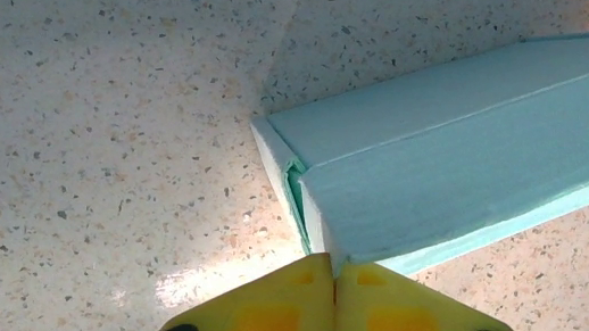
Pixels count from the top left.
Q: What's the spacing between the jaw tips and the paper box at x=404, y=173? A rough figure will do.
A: About 0.03 metres.
